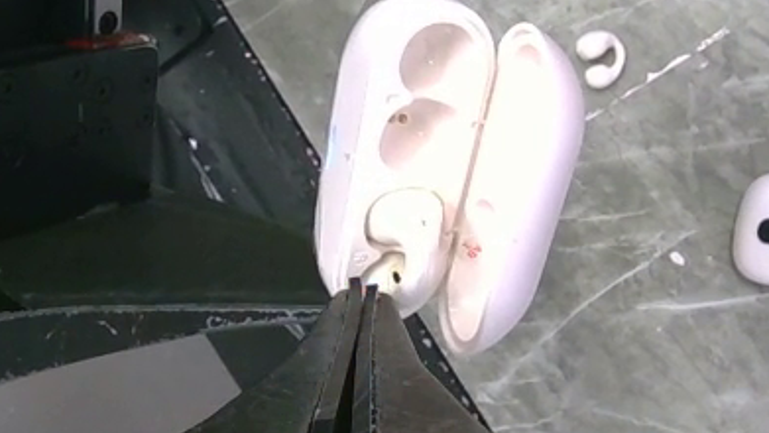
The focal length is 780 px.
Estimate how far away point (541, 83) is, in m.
0.130
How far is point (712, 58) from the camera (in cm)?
37.6
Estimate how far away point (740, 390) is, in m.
0.395
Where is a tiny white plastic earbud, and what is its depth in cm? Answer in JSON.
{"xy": [404, 219], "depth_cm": 14.7}
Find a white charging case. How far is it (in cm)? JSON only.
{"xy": [461, 117], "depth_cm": 14.3}
